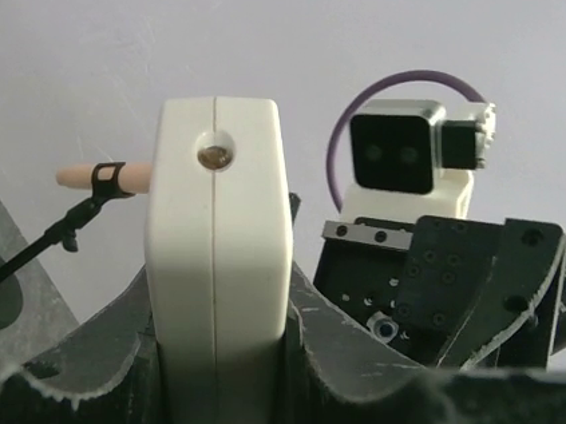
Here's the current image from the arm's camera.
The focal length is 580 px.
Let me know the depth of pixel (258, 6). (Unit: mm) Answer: 824
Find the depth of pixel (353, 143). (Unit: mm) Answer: 295
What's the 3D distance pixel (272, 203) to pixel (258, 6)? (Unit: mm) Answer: 802
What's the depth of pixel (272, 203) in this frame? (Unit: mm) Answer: 81
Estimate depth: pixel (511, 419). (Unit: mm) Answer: 35
